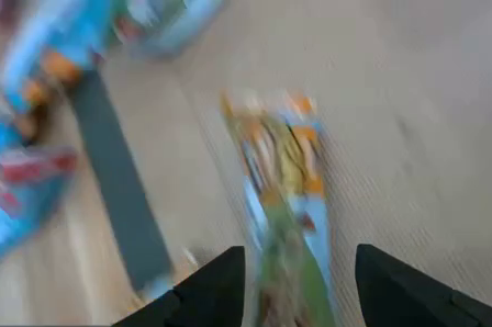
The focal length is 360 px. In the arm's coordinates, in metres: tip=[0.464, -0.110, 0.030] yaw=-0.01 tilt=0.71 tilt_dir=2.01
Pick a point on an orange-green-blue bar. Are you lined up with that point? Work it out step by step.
Orange-green-blue bar: pixel (284, 188)
Spot straight below the gripper: (308, 264)
Offset right in the picture ≈ -0.006 m
Offset up in the picture ≈ 0.026 m
Picture right, in the arm's axes = (cos(yaw), sin(yaw)) = (cos(-0.01), sin(-0.01)) = (1.000, -0.010)
Picture up, in the arm's axes = (-sin(yaw), cos(yaw)) = (0.010, 1.000)
Move = offset right · picture right + offset up · picture up = -0.006 · (1.000, -0.010) + 0.026 · (0.010, 1.000) = (-0.006, 0.026) m
Target = tip + move = (0.464, -0.110) + (-0.006, 0.026) = (0.458, -0.084) m
Distance to move = √((-0.006)² + 0.026²) = 0.027 m
Lined up (within 0.02 m)? 0.027 ≥ 0.02, so no
